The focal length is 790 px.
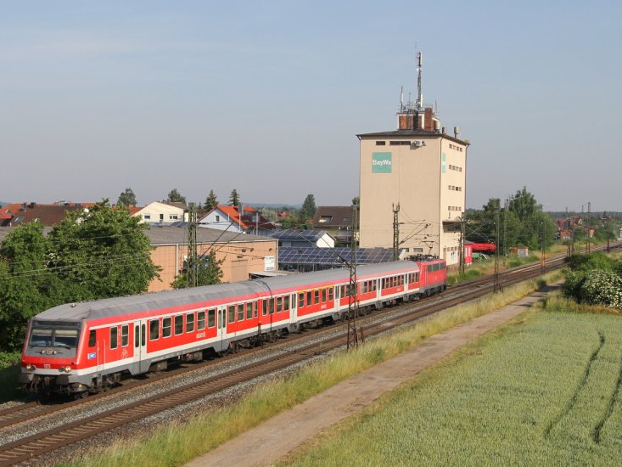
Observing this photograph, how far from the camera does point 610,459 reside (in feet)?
57.4

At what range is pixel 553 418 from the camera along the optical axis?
21328mm

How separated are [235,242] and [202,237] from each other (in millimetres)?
2544

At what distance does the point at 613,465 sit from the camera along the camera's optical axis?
671 inches

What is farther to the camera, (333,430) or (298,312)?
(298,312)

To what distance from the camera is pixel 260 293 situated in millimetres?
33874

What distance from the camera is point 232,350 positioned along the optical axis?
3189cm

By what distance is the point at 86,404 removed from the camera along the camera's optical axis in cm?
2276

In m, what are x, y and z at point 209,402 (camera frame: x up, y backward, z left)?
(-5.01, -23.27, 3.03)

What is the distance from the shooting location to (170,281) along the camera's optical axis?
51.5 metres

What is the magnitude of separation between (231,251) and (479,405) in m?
38.1

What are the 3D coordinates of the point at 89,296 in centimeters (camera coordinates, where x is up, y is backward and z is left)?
(-306, -3764, 1072)

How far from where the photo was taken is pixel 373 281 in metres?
47.8

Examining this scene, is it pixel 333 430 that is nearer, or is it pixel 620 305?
pixel 333 430

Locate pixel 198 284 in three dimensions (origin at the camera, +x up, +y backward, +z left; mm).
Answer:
(-2942, -45544, 6523)

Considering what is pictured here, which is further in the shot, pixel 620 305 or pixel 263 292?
pixel 620 305

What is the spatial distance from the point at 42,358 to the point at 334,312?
2166 centimetres

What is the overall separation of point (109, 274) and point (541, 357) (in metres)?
20.9

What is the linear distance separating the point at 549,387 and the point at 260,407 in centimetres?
1010

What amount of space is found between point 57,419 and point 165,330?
6301mm

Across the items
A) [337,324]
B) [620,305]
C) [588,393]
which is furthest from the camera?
[620,305]

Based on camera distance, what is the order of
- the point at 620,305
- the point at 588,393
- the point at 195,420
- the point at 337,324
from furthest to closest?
the point at 620,305 → the point at 337,324 → the point at 588,393 → the point at 195,420

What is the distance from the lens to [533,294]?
211ft
